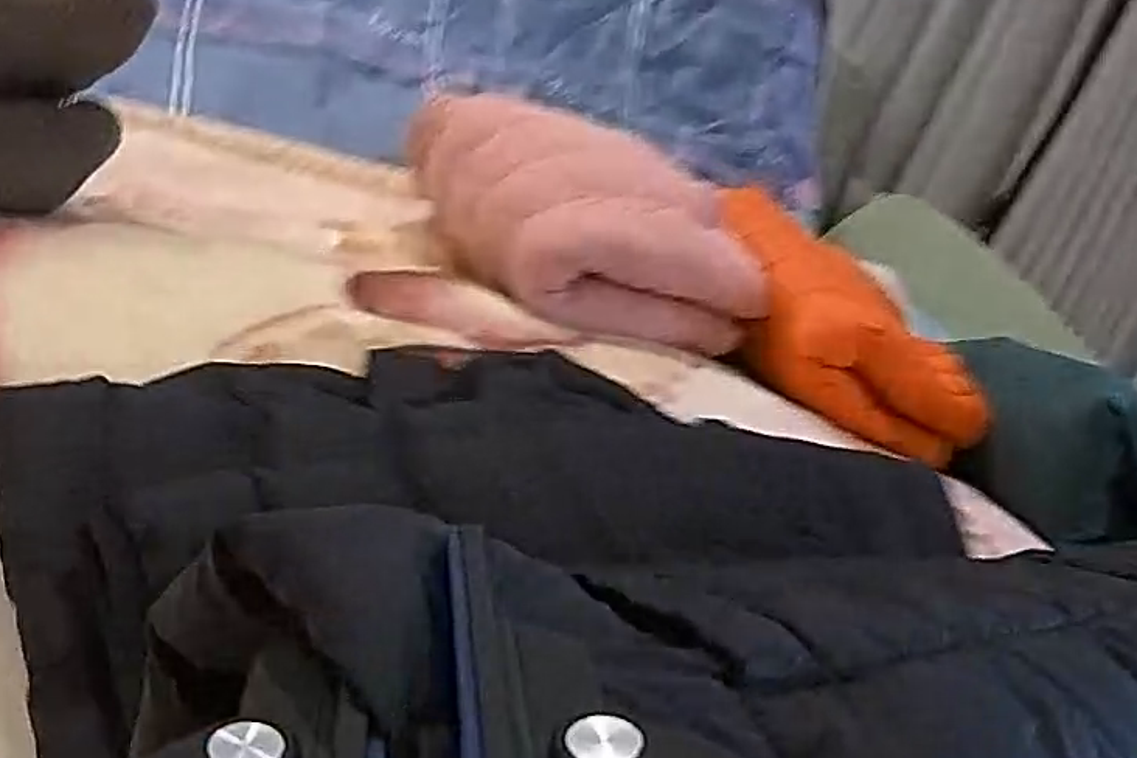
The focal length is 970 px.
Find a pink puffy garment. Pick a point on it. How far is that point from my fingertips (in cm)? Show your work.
Where the fingertips would meet: pixel (432, 573), depth ~ 13.1 cm
Pink puffy garment: pixel (555, 207), depth ~ 67.1 cm
Ahead = object depth - fingertip depth = 67.1 - 13.1 = 54.0 cm
Right of the fingertips ~ 8.5 cm
Down from the fingertips ~ -11.6 cm
Distance = sqrt(ahead**2 + right**2 + down**2) = sqrt(54.0**2 + 8.5**2 + (-11.6)**2) = 55.9 cm
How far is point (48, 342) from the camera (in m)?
0.426
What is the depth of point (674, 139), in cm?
134.3
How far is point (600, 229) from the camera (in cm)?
64.9
